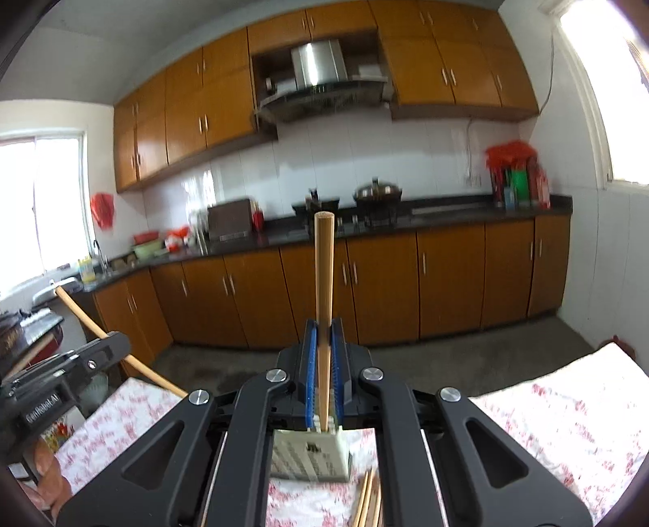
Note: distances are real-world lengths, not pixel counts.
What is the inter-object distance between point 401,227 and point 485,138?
1.19 metres

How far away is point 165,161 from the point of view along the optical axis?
157.5cm

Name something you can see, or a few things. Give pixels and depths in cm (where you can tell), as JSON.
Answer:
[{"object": "table", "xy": [560, 422]}, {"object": "utensil holder", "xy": [310, 456], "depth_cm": 21.6}]

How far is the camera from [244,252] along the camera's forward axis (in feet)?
4.70

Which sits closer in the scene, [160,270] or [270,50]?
[270,50]

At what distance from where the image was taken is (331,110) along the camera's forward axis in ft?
5.19

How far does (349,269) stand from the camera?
1.36 m

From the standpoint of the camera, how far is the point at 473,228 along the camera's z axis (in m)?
1.19

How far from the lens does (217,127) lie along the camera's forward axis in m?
1.44

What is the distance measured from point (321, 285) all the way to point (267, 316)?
1505 mm

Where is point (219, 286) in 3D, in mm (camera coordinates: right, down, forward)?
(-685, 153, 1530)

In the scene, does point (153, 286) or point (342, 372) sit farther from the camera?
point (153, 286)

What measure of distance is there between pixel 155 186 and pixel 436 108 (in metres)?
2.59

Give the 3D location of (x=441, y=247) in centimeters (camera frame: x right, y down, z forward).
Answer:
(63.4, -8.3, 124.7)

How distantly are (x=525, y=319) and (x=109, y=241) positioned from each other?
3.45 meters

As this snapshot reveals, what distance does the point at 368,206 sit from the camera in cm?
149.0

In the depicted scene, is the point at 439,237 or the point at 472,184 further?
the point at 472,184

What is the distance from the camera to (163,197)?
2.08 metres
